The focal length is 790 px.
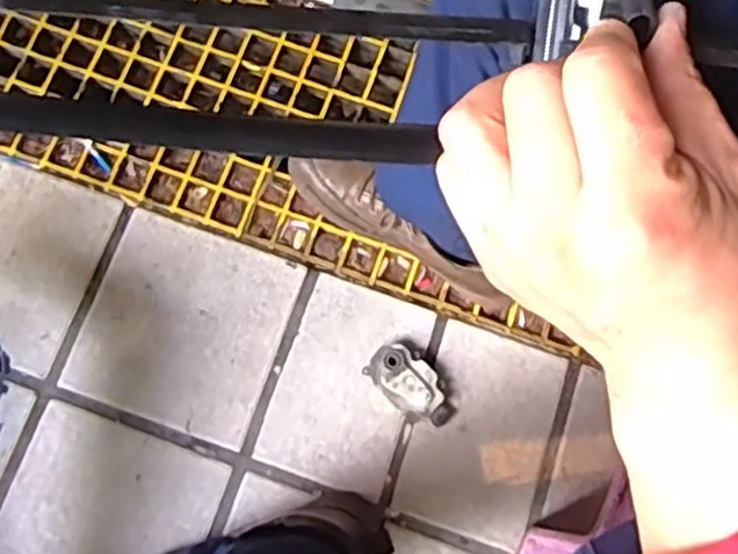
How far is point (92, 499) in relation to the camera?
2.652ft

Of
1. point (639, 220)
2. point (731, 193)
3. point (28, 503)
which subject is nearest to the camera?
point (639, 220)

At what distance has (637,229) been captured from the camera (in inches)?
9.06

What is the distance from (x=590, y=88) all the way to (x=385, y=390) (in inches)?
23.95

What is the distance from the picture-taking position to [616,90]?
233 mm

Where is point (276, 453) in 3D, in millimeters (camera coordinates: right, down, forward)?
(-94, 176, 828)

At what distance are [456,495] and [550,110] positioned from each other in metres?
0.641

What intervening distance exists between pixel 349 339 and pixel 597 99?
2.046ft

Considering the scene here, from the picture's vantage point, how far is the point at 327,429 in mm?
835

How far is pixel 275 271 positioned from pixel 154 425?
0.197 meters

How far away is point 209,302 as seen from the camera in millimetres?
840

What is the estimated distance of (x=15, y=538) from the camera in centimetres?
80.0

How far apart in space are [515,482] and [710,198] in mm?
637

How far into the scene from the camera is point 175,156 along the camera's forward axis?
2.879 feet

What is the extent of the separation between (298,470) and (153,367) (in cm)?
18.2

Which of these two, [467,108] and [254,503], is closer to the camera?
[467,108]

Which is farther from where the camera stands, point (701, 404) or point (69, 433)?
point (69, 433)

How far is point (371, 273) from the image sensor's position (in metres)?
0.873

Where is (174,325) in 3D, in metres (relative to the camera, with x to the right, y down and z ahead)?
(-0.203, 0.049, 0.836)

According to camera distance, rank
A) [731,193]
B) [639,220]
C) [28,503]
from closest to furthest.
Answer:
[639,220] → [731,193] → [28,503]

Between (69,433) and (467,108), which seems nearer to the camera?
(467,108)

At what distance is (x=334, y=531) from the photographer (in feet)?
2.285

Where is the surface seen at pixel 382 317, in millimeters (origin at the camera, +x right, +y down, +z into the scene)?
(14, 41, 853)
